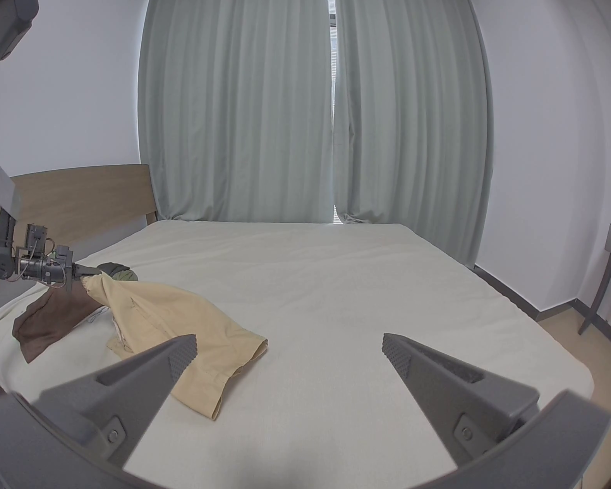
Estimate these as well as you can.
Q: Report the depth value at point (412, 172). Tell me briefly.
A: Maybe 1335 mm.
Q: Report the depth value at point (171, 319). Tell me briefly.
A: Maybe 386 mm.
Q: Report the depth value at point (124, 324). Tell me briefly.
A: Maybe 300 mm.
